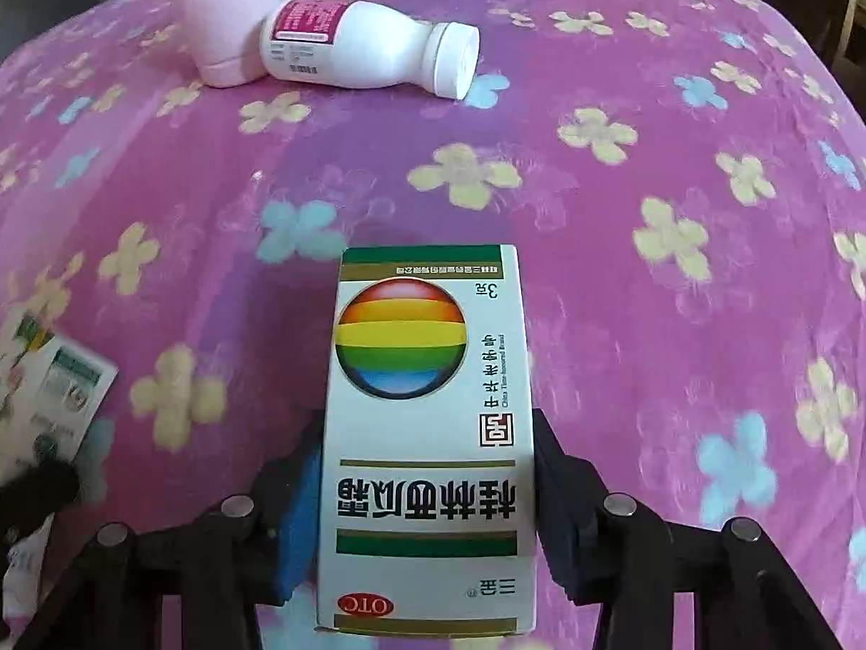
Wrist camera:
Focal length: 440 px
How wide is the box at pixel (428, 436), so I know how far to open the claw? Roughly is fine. 49 mm
